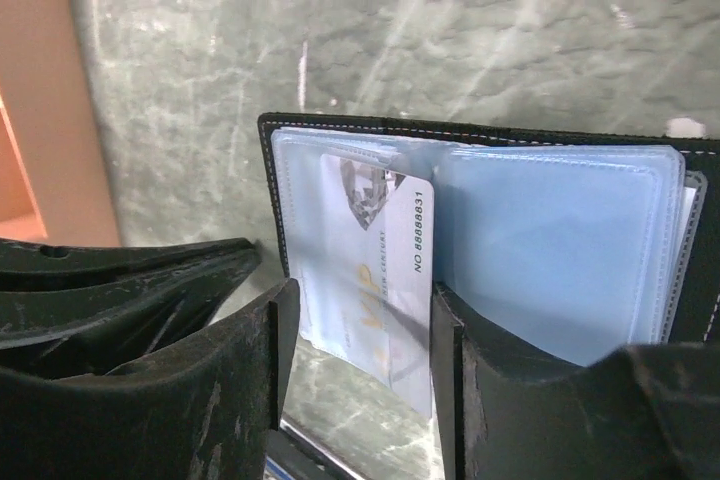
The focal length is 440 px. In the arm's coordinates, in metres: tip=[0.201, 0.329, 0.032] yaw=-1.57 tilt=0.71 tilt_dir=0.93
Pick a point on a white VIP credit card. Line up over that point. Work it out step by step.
White VIP credit card: at (378, 200)
Going straight down, the gripper lands at: (373, 283)
Offset right in the picture ≈ 0.002 m
Offset up in the picture ≈ 0.032 m
Picture right, in the arm's axes = (cos(yaw), sin(yaw)) = (cos(-1.57), sin(-1.57)) = (0.001, -1.000)
Picture up, in the arm's axes = (-sin(yaw), cos(yaw)) = (1.000, 0.001)
Move = offset right × picture right + offset up × picture up = 0.002 × (0.001, -1.000) + 0.032 × (1.000, 0.001) = (0.032, -0.002) m
Target = tip + move = (0.201, 0.329) + (0.032, -0.002) = (0.233, 0.327) m
Distance to move = √(0.032² + (-0.002)²) = 0.032 m
Lined up before the move (within 0.02 m)? 0.032 ≥ 0.02, so no
